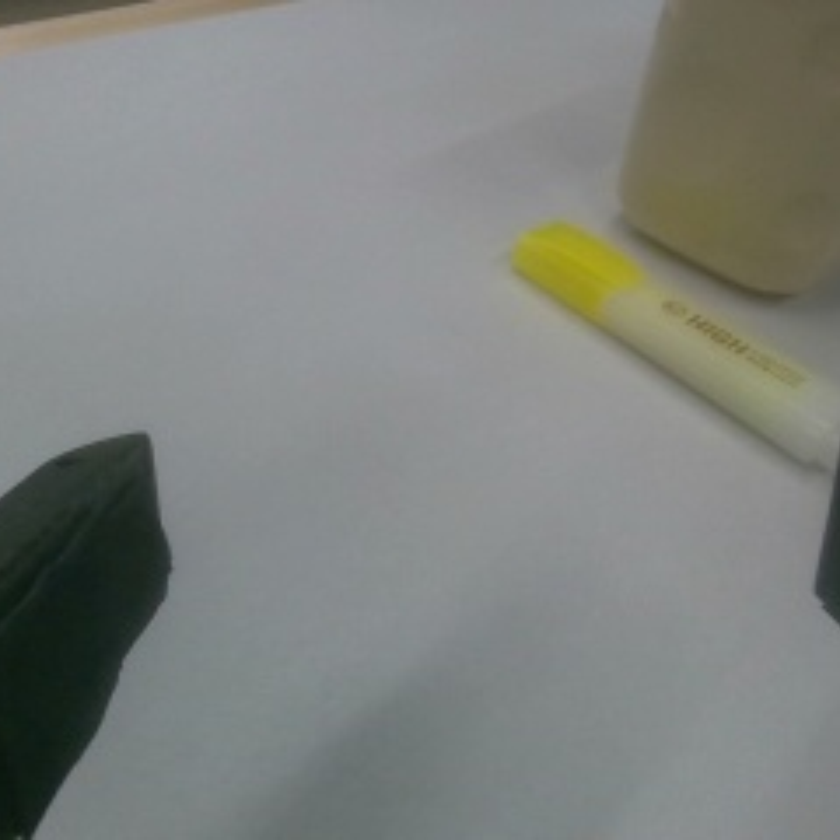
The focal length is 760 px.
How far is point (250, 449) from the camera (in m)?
0.198
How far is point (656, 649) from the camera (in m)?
0.166
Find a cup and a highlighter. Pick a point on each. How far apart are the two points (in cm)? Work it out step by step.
Cup: pixel (792, 134), depth ≈ 21.7 cm
Highlighter: pixel (687, 344), depth ≈ 21.9 cm
Offset in the image plane ≈ 6.7 cm
Depth offset = 21.9 - 21.7 = 0.2 cm
Total distance = √(offset in the image plane² + depth offset²) = √(6.7² + 0.2²) = 6.7 cm
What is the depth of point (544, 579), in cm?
17.6
